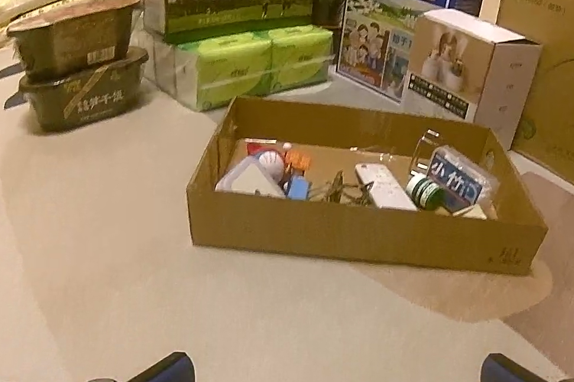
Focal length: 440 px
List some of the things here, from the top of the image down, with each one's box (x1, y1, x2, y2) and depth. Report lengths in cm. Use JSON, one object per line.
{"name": "large cardboard box", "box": [402, 9, 540, 150], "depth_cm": 51.7}
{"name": "green tissue pack", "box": [154, 25, 332, 111], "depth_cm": 57.8}
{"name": "black plastic food container", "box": [19, 47, 148, 132], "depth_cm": 55.7}
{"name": "shallow cardboard box", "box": [187, 97, 547, 275], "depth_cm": 40.2}
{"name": "white remote control", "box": [355, 164, 418, 211], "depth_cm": 45.9}

